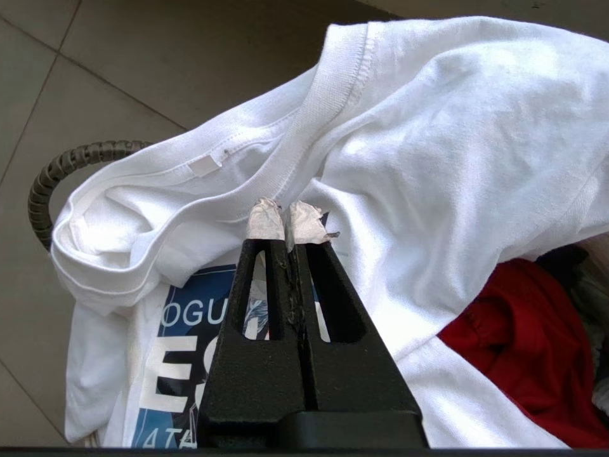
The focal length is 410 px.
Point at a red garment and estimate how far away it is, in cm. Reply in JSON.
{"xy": [524, 342], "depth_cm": 18.8}
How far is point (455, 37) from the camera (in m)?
0.183
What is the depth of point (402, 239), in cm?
18.1
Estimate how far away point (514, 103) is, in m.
0.160
